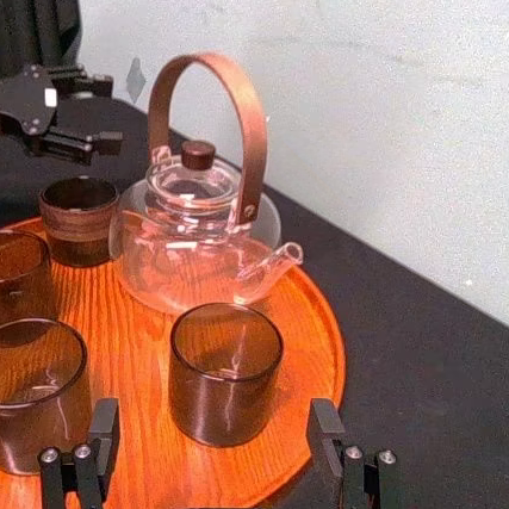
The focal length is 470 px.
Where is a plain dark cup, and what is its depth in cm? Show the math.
Position in the image: (225, 345)
Opposite edges: (221, 446), (228, 305)
Apparent size = √((228 - 221)² + (446 - 305)²) = 141 px
Real size ≈ 8.5 cm
Depth = focal length × real size / apparent size = 470 × 8.5 / 141 = 28.3 cm
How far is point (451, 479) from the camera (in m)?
0.274
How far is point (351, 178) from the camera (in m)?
0.496
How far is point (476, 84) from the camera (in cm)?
36.5
